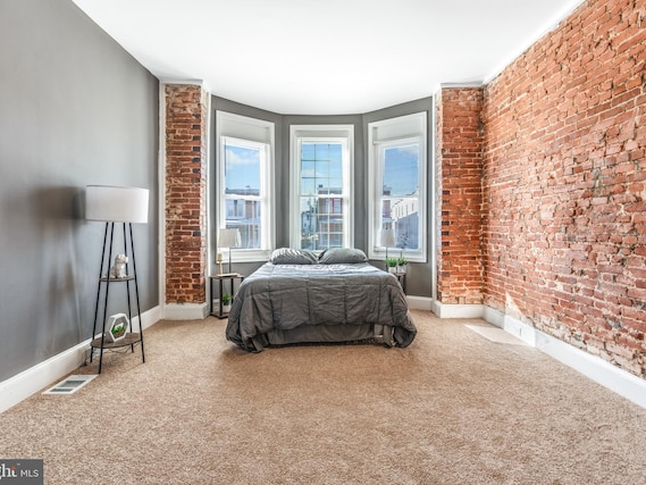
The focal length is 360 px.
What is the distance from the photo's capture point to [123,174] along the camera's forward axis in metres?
3.82

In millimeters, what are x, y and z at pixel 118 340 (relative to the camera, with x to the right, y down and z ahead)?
(-1722, 823, 3061)

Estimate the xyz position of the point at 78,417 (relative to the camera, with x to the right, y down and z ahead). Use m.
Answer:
(-1.49, 1.07, 2.22)

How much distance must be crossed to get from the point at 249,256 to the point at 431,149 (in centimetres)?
309

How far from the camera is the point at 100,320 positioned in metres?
3.46

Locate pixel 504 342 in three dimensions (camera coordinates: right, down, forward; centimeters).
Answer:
(186, 102, 366)

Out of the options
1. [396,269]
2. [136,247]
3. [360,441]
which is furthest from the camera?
[396,269]

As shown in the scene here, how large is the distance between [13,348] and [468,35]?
4509 millimetres

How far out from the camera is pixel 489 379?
2.73 m

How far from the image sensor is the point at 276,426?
2.08m

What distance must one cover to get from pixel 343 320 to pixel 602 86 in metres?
2.83

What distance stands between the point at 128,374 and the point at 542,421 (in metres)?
2.96

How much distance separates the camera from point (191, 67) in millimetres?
4194

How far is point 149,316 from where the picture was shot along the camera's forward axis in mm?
4300

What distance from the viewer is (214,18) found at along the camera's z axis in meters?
3.19

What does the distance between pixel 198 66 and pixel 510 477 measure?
4.61 m

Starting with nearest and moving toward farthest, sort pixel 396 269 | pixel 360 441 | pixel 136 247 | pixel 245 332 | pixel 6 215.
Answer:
pixel 360 441, pixel 6 215, pixel 245 332, pixel 136 247, pixel 396 269

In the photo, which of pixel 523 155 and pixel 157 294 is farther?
pixel 157 294

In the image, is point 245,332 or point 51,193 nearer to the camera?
point 51,193

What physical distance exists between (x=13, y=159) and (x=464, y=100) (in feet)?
15.3

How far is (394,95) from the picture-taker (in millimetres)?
5048

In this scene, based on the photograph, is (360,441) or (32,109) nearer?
(360,441)

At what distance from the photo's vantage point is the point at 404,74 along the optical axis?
434cm
